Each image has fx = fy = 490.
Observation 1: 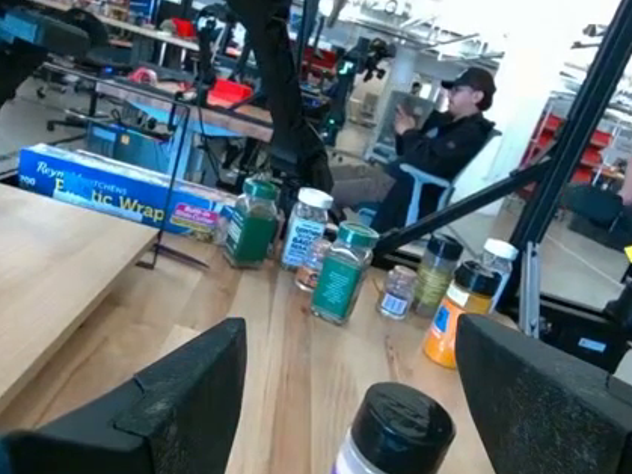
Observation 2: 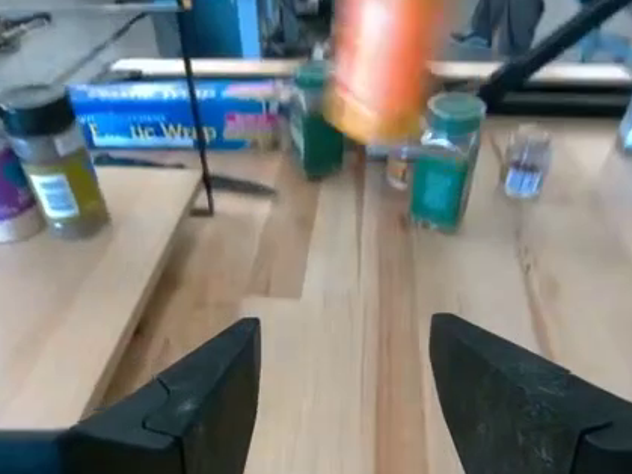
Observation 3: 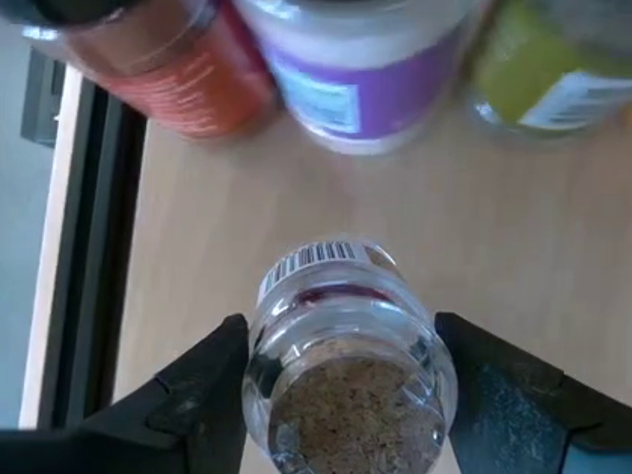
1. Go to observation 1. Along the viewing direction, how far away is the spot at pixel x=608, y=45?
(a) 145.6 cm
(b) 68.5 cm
(b) 68.5 cm
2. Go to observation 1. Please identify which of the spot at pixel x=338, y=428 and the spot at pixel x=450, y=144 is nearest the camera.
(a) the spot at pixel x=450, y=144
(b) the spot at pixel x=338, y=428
(b) the spot at pixel x=338, y=428
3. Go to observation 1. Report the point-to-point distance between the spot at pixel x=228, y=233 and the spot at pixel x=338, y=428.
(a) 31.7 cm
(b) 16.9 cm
(a) 31.7 cm
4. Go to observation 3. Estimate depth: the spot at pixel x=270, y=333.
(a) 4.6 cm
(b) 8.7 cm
(b) 8.7 cm
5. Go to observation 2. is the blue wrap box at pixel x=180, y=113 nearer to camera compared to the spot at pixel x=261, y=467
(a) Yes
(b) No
(b) No
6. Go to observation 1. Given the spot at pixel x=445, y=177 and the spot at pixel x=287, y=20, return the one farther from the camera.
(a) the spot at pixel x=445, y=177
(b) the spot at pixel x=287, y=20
(a) the spot at pixel x=445, y=177
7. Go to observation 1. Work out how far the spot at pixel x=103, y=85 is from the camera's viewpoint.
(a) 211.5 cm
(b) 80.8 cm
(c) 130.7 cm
(a) 211.5 cm
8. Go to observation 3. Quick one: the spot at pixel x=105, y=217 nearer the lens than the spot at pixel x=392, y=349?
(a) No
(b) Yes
(a) No
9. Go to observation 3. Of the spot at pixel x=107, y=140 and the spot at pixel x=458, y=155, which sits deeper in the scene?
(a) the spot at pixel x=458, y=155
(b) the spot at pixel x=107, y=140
(b) the spot at pixel x=107, y=140
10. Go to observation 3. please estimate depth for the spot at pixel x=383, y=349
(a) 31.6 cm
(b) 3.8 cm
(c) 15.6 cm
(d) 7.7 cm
(d) 7.7 cm
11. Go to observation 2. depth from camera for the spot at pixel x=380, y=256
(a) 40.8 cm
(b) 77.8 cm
(a) 40.8 cm
